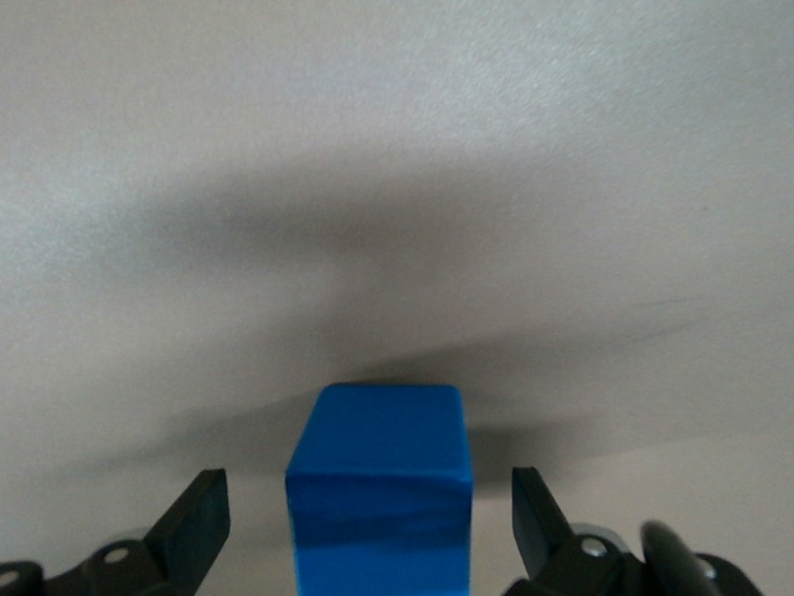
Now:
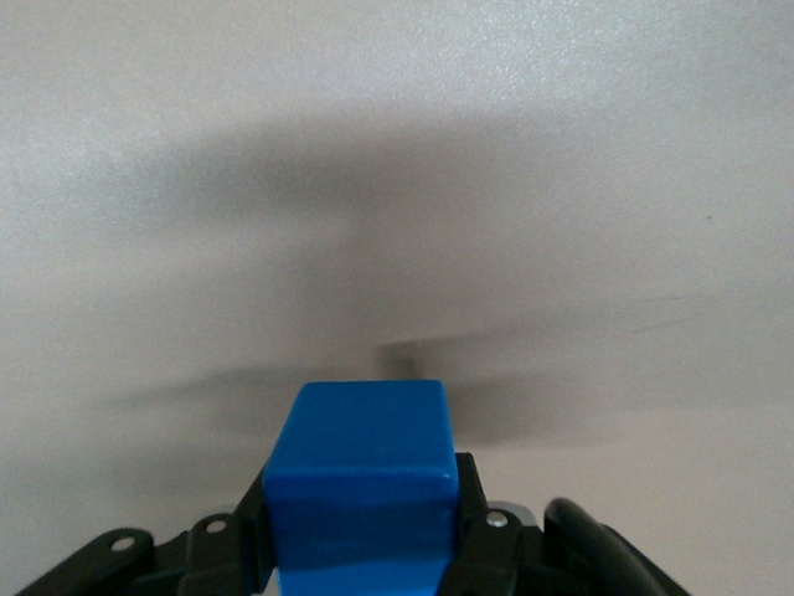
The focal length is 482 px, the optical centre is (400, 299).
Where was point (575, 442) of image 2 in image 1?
[578, 471]
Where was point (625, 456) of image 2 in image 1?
[637, 483]
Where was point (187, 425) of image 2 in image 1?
[145, 476]
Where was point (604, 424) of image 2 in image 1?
[610, 448]
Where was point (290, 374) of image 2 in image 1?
[256, 412]
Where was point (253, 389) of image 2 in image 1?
[216, 431]
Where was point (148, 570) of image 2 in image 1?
on the gripper
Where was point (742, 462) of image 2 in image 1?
[769, 483]
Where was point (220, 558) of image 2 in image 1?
on the gripper
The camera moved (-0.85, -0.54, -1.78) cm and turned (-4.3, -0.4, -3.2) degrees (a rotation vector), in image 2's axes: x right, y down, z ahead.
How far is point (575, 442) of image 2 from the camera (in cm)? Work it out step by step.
Match in image 1: (578, 471)
Lens distortion: small
Without the rotation = (578, 471) rotated by (4.3, 0.4, 3.2) degrees = (569, 441)
Parallax in x = 569 − 575 = -6 px, too small to triangulate
Depth by eye ≈ 19.4 cm
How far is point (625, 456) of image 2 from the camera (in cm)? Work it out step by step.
Match in image 1: (637, 483)
Lens distortion: small
Without the rotation = (637, 483) rotated by (4.3, 0.4, 3.2) degrees = (625, 456)
Parallax in x = 625 − 625 = 0 px, too small to triangulate
Depth by eye ≈ 19.4 cm
